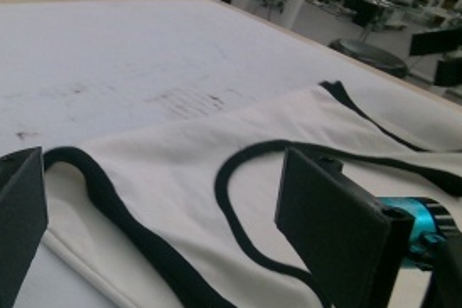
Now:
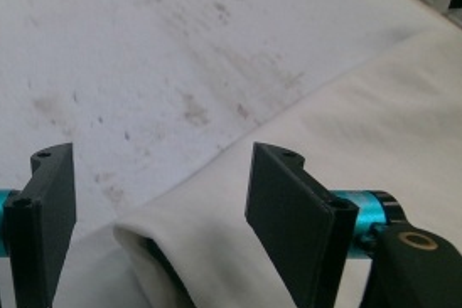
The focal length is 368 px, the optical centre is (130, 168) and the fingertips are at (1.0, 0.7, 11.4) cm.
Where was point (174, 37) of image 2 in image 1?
[177, 122]
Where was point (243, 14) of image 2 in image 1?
[234, 101]
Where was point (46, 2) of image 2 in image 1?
[79, 105]
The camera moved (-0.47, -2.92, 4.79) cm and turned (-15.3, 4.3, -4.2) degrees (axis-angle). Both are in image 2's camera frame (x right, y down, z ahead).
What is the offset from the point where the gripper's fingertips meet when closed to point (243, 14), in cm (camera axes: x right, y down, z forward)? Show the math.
In image 1: (234, 101)
Lens distortion: small
Without the rotation = (234, 101) rotated by (15.3, -4.3, 4.2) degrees = (221, 2)
Parallax in x = 221 − 243 = -22 px
Pixels from centre = 221 − 130 = 91 px
Depth = (focal length × move right − pixels from centre × move ahead) / parallax = (368 × (-0.47) − 91 × 4.79) / (-22) = (-172.96 − 435.89) / (-22) = -608.85 / (-22) = 27.7 cm
Right of the camera = (x − centre x) × depth / focal length = (243 − 130) × 27.7 / 368 = 8.5 cm
Down from the camera = (y − centre y) × depth / focal length = (14 − 168) × 27.7 / 368 = -11.6 cm
Offset = (right, down, depth) − fingertips = (8.5, -11.6, 27.7) − (1.0, 0.7, 11.4) = (7.5, -12.3, 16.3) cm
Is that point where the fingertips would close? no
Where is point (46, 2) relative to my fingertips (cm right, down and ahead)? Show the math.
In image 1: (79, 105)
Lens distortion: small, but the parallax is too slight for a reliable depth
Depth by eye ≈ 20.5 cm
Right of the camera = (x − centre x) × depth / focal length = (46 − 130) × 20.5 / 368 = -4.7 cm
Down from the camera = (y − centre y) × depth / focal length = (2 − 168) × 20.5 / 368 = -9.2 cm
Offset = (right, down, depth) − fingertips = (-4.7, -9.2, 20.5) − (1.0, 0.7, 11.4) = (-5.7, -9.9, 9.1) cm
Is that point where the fingertips would close? no
